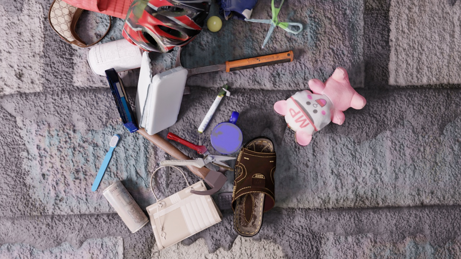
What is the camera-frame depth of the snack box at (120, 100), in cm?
82.9
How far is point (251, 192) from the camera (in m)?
0.82
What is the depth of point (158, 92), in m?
0.75
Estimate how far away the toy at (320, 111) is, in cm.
86.1
